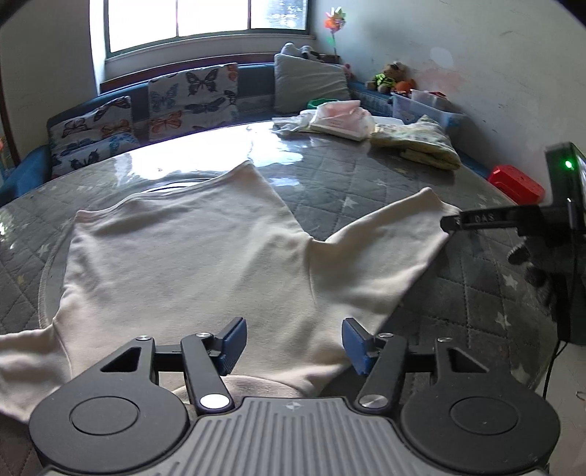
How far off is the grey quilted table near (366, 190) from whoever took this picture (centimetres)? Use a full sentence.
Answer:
From where the picture was taken, the grey quilted table near (366, 190) is about 37.2 centimetres away.
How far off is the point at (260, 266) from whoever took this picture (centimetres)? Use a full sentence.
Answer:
From where the picture was taken, the point at (260, 266) is about 25.4 centimetres away.
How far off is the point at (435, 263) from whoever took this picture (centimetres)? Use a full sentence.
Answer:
From where the picture was taken, the point at (435, 263) is about 27.2 centimetres away.
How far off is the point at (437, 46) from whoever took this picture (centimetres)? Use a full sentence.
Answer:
From where the picture was taken, the point at (437, 46) is about 120.0 centimetres away.
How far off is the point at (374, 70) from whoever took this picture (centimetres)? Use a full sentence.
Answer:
From where the picture was taken, the point at (374, 70) is about 176.9 centimetres away.
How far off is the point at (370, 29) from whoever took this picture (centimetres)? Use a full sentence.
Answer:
From where the picture was taken, the point at (370, 29) is about 158.2 centimetres away.
